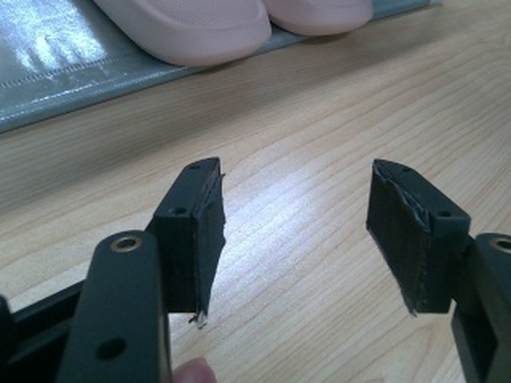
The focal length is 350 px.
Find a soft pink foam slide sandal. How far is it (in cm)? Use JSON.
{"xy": [194, 32], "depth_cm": 19.2}
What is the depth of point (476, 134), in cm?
26.9
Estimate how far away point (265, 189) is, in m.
0.19
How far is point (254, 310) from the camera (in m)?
0.16
